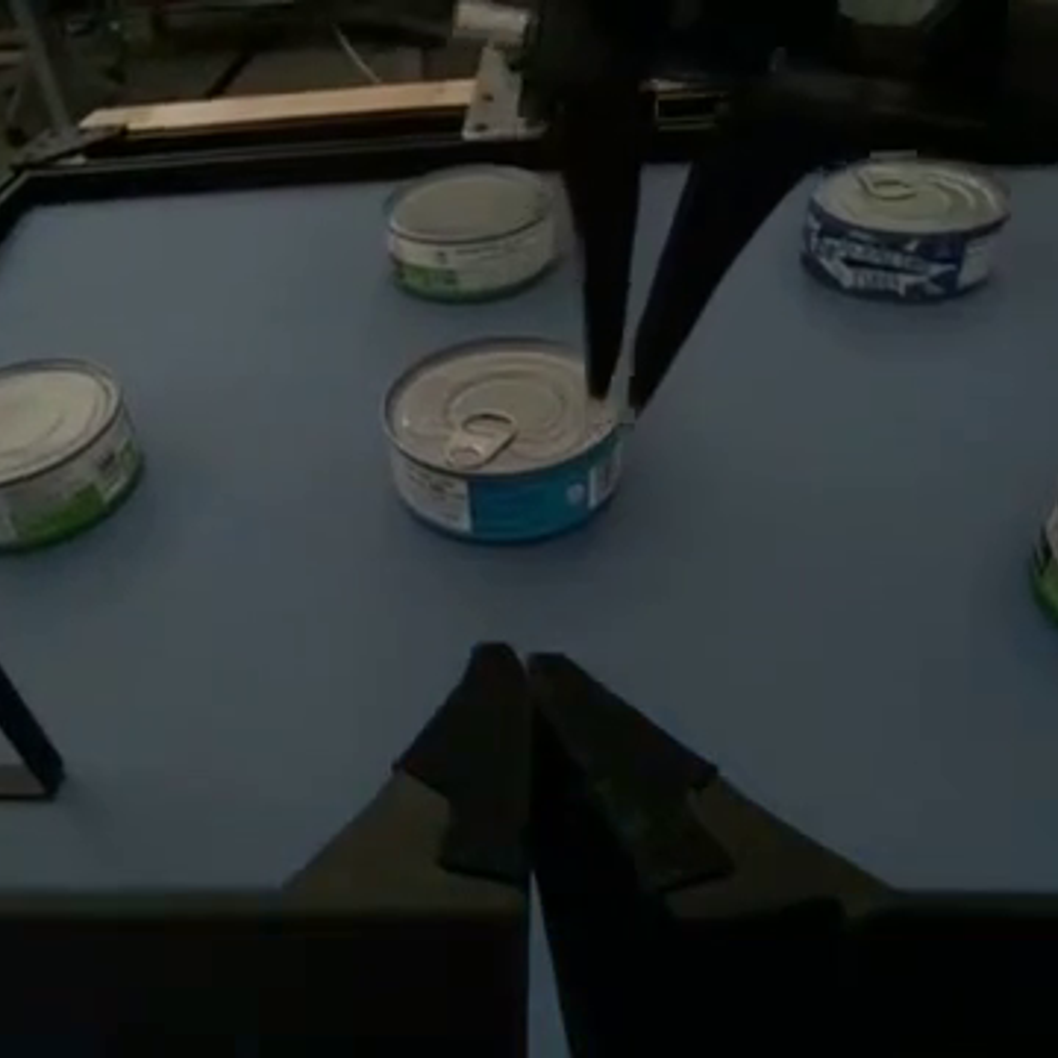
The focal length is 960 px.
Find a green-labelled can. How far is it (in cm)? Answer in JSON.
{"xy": [19, 451], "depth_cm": 34.6}
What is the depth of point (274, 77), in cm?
319.4
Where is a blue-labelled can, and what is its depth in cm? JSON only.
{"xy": [501, 436], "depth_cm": 32.1}
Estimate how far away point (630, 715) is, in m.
0.09
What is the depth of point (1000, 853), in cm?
22.9
